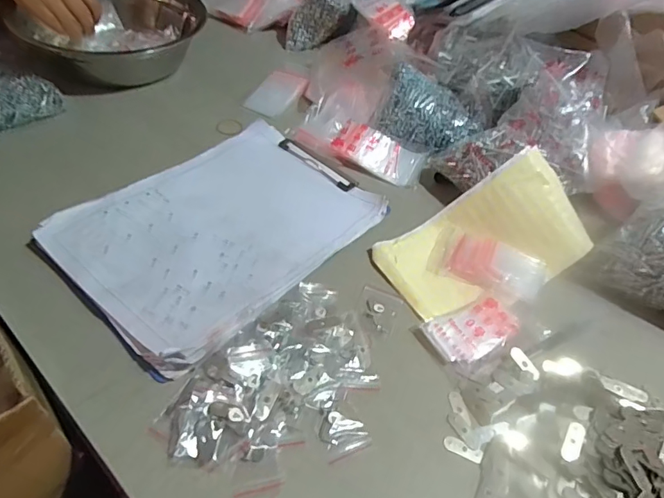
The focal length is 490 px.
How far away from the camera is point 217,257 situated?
469 millimetres

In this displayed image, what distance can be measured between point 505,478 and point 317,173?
36.0 centimetres

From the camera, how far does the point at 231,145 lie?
58.8cm

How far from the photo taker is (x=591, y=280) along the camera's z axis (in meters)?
0.51

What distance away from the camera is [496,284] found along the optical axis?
0.48m

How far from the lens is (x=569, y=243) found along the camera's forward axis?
0.52 meters

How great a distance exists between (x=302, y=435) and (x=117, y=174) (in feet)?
1.56

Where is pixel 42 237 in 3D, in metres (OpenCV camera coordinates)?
(-0.271, -0.011, 0.456)

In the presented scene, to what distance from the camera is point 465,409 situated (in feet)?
1.34

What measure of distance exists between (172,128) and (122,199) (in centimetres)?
29.8

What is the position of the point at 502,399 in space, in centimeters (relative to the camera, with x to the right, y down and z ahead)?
(14.5, 12.8, 41.6)

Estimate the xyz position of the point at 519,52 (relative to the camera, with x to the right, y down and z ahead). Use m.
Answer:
(0.235, -0.245, 0.607)

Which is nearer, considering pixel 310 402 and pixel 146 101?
pixel 310 402

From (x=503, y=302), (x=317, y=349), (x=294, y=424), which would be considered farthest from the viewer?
(x=503, y=302)

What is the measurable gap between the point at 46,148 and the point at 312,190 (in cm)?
33.7

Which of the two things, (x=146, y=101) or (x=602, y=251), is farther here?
(x=146, y=101)

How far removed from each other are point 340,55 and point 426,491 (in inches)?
21.58

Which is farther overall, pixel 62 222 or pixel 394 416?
pixel 62 222

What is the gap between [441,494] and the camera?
36.6cm

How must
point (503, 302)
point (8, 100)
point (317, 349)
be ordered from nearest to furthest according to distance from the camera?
point (317, 349) → point (503, 302) → point (8, 100)

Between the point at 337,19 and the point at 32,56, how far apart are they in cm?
42.3

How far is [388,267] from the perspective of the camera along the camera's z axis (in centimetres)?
49.2

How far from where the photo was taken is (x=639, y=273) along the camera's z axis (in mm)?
481
